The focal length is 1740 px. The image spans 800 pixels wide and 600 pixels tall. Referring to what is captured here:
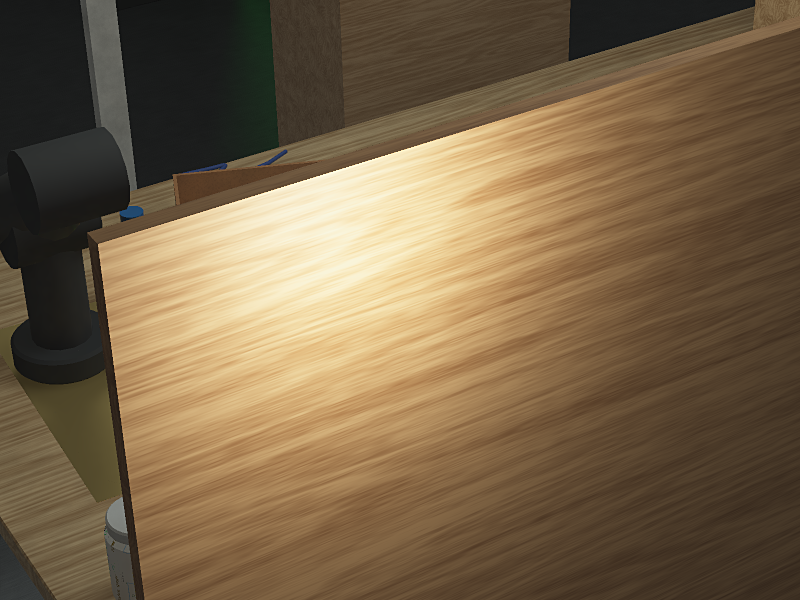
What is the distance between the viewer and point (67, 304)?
2.083m

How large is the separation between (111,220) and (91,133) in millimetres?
542

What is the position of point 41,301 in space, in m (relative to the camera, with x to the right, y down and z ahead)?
(-0.427, 0.002, 2.077)

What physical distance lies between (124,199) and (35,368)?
0.297m

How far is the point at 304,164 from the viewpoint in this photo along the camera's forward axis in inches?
95.44

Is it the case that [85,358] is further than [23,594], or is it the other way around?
[23,594]

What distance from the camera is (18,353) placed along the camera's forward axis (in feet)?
6.929

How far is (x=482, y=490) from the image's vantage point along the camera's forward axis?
161.8 cm

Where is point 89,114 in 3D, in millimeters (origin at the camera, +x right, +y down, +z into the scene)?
(-793, -474, 4448)

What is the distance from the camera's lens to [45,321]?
2.092 m

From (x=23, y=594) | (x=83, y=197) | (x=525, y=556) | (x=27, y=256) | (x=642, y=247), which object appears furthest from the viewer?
(x=23, y=594)

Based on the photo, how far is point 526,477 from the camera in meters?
1.644

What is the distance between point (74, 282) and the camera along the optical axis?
2078 mm

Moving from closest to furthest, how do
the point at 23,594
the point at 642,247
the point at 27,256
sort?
the point at 642,247 < the point at 27,256 < the point at 23,594

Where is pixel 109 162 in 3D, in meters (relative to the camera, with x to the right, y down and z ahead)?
(-0.317, -0.150, 1.899)

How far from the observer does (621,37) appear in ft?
15.694

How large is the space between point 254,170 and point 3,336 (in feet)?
1.414

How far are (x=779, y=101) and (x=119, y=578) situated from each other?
79.5cm

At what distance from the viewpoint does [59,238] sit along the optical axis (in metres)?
2.018

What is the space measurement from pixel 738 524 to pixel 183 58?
314.2cm

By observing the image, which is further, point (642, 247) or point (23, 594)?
point (23, 594)

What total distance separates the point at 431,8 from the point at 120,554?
1.894 metres
